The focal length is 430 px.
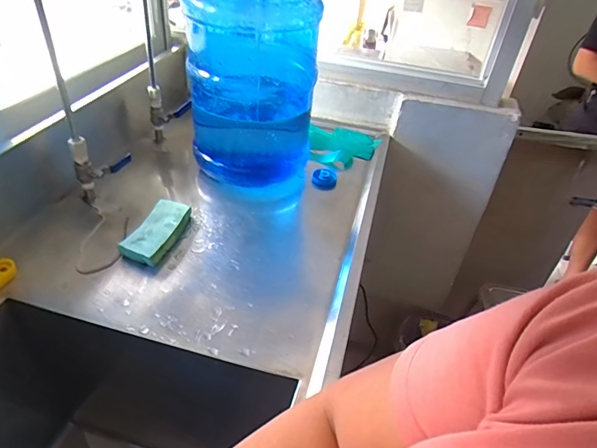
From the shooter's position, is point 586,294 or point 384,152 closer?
point 586,294

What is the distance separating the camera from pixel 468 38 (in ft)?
5.722

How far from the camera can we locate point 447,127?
3.566 feet

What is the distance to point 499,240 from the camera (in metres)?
1.516

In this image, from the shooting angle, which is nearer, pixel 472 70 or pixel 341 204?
pixel 341 204

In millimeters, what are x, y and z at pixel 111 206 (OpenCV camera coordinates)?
(-363, -34, 835)

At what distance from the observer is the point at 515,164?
4.168 ft

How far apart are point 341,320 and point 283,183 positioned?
15.13 inches

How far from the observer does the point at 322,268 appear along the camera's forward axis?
2.509 feet

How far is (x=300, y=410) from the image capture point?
365 millimetres

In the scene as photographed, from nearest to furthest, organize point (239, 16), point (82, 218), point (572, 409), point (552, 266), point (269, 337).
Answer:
point (572, 409) < point (269, 337) < point (239, 16) < point (82, 218) < point (552, 266)

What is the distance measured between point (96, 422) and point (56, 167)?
20.05 inches

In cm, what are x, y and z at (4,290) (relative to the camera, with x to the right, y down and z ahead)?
(-44.9, 10.2, 65.9)

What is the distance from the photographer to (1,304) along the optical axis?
2.120 ft

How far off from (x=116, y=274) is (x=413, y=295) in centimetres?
104.9

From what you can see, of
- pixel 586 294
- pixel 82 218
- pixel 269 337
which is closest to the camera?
pixel 586 294

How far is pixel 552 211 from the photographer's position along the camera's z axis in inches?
54.96

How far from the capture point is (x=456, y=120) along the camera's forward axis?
3.537ft

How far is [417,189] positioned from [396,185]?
64 mm

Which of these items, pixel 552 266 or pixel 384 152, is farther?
pixel 552 266

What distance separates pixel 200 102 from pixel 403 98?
538 mm

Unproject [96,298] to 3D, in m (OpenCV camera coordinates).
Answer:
(-0.313, 0.115, 0.666)

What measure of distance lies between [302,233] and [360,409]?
54.2 centimetres
